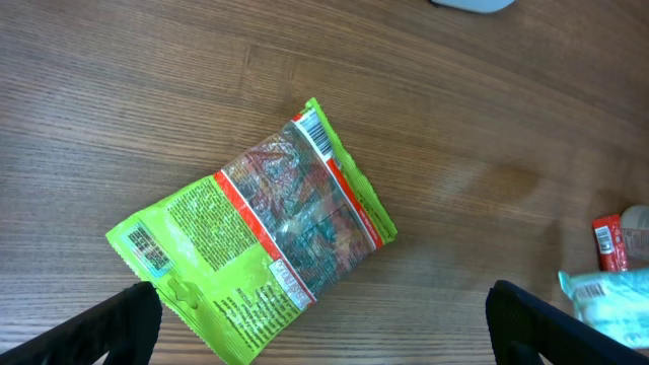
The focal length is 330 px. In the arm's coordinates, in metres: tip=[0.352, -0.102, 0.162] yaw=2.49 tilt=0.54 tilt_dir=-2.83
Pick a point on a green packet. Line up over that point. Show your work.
Green packet: at (256, 237)
Going straight down, the gripper lands at: (254, 224)
Gap right in the picture ≈ 0.001 m
Gap up in the picture ≈ -0.010 m
Picture right, in the arm's axes = (cos(yaw), sin(yaw)) = (cos(2.49), sin(2.49)) = (-0.795, 0.606)
Picture up, in the arm's axes = (-sin(yaw), cos(yaw)) = (-0.606, -0.795)
Move = gap right × picture right + gap up × picture up = 0.001 × (-0.795, 0.606) + (-0.010) × (-0.606, -0.795) = (0.005, 0.009) m
Goal = tip + move = (0.352, -0.102) + (0.005, 0.009) = (0.357, -0.093) m
Length of the move = √(0.005² + 0.009²) = 0.010 m
Lined up before moving (within 0.02 m)? 0.010 < 0.02, so yes
